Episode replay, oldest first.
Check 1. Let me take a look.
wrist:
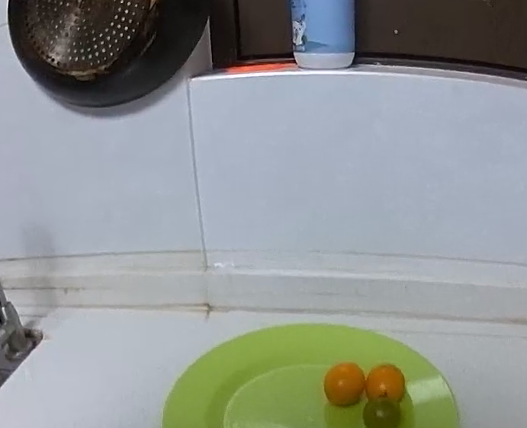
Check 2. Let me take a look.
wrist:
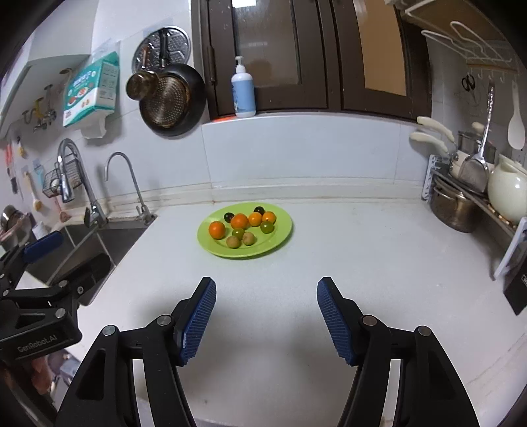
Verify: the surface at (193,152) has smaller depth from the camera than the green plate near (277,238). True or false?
False.
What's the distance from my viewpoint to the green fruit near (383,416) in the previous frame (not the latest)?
Approx. 294 mm.
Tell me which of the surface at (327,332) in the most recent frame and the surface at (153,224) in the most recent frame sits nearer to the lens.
The surface at (327,332) in the most recent frame.
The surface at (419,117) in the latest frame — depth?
Approx. 378 mm.
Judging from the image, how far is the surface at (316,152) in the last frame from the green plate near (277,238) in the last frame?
Approx. 281 mm.
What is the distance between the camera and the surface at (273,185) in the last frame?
Approx. 586 mm.
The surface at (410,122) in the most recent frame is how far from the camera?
Approx. 476 mm.
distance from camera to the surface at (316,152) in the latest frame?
Approx. 529 mm.
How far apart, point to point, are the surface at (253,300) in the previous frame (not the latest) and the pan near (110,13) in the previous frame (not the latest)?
Approx. 326 mm.
